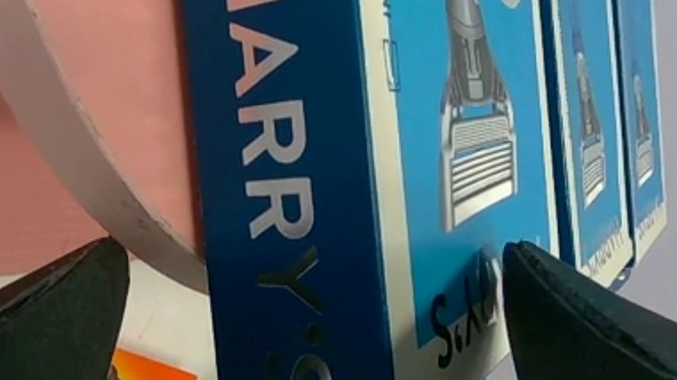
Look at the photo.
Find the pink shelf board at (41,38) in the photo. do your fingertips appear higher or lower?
Lower
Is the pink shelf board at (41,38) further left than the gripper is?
Yes
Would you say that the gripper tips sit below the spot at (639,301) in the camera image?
No
